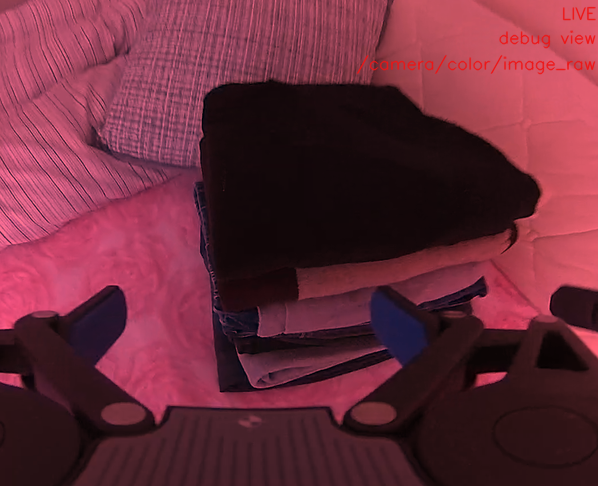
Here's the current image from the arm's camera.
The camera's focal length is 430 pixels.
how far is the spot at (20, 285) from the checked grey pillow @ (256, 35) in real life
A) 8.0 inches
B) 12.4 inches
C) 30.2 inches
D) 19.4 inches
D)
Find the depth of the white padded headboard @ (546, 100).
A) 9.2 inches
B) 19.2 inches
B)
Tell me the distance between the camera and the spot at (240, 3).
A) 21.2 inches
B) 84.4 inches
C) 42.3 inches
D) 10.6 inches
A)
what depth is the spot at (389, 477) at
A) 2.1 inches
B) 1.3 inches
A)
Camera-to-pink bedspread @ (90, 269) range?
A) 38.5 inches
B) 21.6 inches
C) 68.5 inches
B)
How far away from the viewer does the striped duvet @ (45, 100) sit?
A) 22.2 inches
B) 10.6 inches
A)
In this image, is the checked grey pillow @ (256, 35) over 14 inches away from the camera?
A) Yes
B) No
A)
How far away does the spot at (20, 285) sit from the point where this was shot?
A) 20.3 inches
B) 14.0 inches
A)
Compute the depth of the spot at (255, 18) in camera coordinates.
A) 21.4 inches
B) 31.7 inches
A)
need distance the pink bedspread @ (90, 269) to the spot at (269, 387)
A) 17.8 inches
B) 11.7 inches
B)
